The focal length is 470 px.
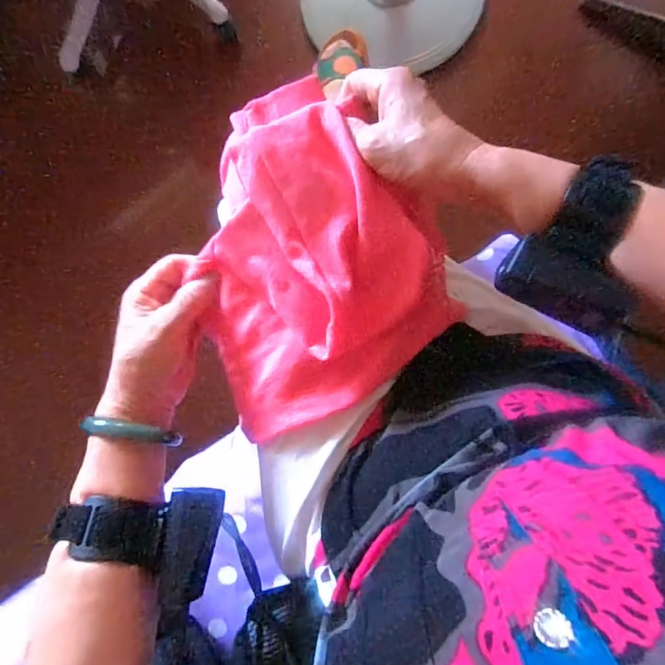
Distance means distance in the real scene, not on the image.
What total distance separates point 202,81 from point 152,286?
97.0 centimetres

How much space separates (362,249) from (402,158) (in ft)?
0.212

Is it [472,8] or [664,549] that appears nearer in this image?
[664,549]

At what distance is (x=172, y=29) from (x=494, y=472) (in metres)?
1.178

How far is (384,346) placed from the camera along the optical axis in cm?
34.6

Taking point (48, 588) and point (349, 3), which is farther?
point (349, 3)

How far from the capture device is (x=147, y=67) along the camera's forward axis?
1.080 meters

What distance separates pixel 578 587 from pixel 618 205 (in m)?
0.202

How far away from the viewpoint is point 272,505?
0.364m

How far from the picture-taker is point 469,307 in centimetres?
39.1

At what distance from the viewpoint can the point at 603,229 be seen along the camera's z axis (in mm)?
269

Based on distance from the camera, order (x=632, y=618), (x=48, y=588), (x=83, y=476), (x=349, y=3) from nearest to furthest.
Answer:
(x=632, y=618)
(x=48, y=588)
(x=83, y=476)
(x=349, y=3)

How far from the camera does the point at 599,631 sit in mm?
162

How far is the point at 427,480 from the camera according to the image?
29.2cm

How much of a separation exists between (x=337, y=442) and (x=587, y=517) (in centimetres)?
17.2

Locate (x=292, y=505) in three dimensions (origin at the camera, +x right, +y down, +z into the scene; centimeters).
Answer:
(-3.0, 12.6, 35.0)

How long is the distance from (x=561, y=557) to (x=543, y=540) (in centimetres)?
1.2

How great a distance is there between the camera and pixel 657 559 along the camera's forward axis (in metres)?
0.170

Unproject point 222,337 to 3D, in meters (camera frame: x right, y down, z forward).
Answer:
(-0.084, 0.004, 0.361)

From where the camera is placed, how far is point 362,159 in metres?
0.309

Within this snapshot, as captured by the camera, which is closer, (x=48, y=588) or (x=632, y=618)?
(x=632, y=618)

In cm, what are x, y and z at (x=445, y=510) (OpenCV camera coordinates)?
(6.0, 9.6, 25.8)

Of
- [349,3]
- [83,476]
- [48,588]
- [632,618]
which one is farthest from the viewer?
[349,3]
